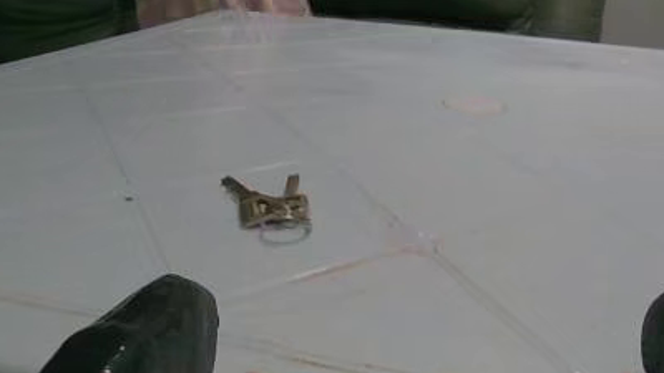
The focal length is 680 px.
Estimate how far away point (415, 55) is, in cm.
68.7
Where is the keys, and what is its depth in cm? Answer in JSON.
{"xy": [273, 204], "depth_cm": 30.8}
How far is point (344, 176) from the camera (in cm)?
35.3
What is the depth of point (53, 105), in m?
0.446
